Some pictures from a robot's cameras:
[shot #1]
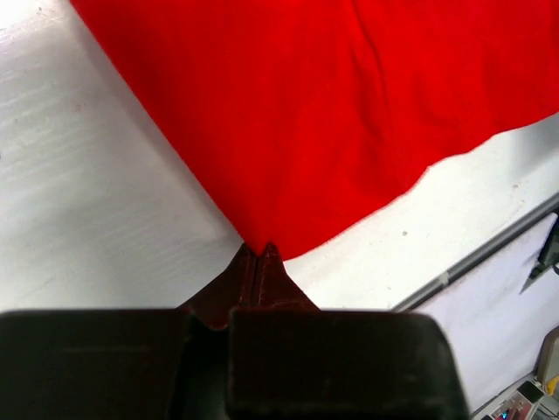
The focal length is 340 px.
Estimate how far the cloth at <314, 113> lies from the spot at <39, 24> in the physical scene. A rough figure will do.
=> 91 mm
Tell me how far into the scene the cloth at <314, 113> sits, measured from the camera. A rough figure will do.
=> 136 mm
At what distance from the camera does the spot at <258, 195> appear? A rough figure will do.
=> 142 mm
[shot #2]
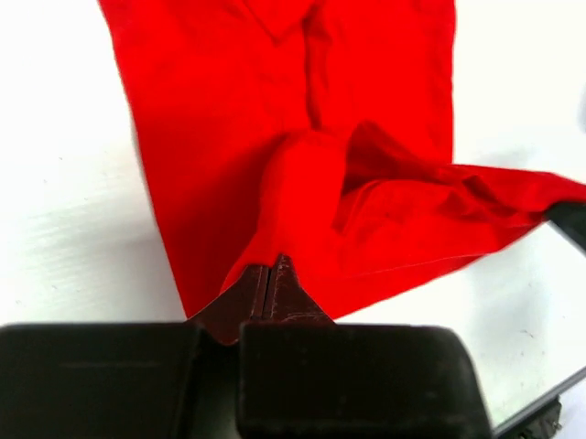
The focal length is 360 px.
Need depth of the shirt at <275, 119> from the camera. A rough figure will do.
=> 228 mm
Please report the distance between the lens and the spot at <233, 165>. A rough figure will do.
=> 224 mm
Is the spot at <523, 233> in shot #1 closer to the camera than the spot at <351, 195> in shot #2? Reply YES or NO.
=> NO
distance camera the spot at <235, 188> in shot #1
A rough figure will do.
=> 136 mm
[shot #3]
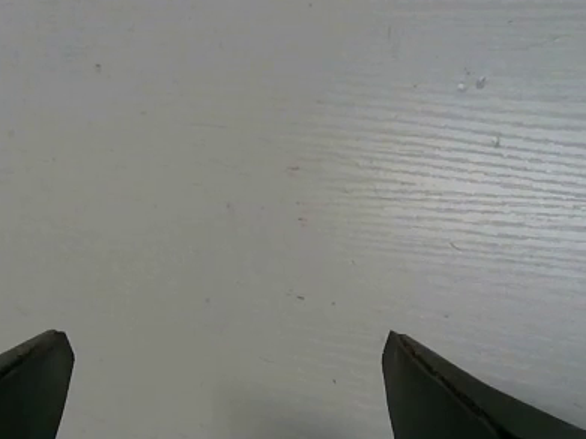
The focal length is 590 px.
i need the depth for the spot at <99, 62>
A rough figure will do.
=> 300 mm
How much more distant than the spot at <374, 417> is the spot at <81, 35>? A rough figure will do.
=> 99 mm
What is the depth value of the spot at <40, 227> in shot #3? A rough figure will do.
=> 303 mm
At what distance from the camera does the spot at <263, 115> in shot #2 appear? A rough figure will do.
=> 224 mm
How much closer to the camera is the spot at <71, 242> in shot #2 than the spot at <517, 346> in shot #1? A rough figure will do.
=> 292 mm
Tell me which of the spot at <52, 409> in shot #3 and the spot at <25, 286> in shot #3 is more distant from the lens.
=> the spot at <25, 286> in shot #3
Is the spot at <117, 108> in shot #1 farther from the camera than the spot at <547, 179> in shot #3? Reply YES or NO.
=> NO
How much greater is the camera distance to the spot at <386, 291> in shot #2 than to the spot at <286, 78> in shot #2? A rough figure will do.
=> 55 mm
